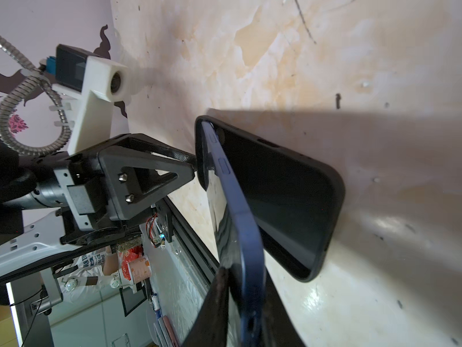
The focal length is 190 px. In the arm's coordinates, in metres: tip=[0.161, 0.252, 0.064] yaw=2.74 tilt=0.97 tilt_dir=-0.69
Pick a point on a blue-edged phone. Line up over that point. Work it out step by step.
Blue-edged phone: at (236, 229)
Spot straight below the gripper: (299, 240)
Gap right in the image ≈ 0.017 m (as if seen from straight overhead; perspective puts the point's pixel left of the landing spot)
Gap up in the image ≈ 0.035 m
Image right, in the arm's axes = (cos(yaw), sin(yaw)) = (cos(2.74), sin(2.74)) = (-0.920, 0.391)
Image up, in the arm's axes = (-sin(yaw), cos(yaw)) = (-0.391, -0.920)
Move = gap right * image right + gap up * image up = 0.017 * (-0.920, 0.391) + 0.035 * (-0.391, -0.920) = (-0.029, -0.026) m
New position = tip + move = (0.161, 0.252) + (-0.029, -0.026) = (0.132, 0.226) m
Length of the move = sqrt((-0.029)^2 + (-0.026)^2) = 0.039 m
Lined up before the move (within 0.02 m)? 0.039 >= 0.02, so no
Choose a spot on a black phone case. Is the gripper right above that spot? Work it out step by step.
Black phone case: at (284, 258)
Spot straight below the gripper: (299, 240)
Gap right in the image ≈ -0.011 m
Gap up in the image ≈ -0.019 m
Image right, in the arm's axes = (cos(yaw), sin(yaw)) = (cos(2.74), sin(2.74)) = (-0.920, 0.391)
Image up, in the arm's axes = (-sin(yaw), cos(yaw)) = (-0.391, -0.920)
Move = gap right * image right + gap up * image up = -0.011 * (-0.920, 0.391) + (-0.019) * (-0.391, -0.920) = (0.018, 0.013) m
New position = tip + move = (0.161, 0.252) + (0.018, 0.013) = (0.179, 0.265) m
Length of the move = sqrt(0.018^2 + 0.013^2) = 0.022 m
Lined up (within 0.02 m)? 0.022 >= 0.02, so no
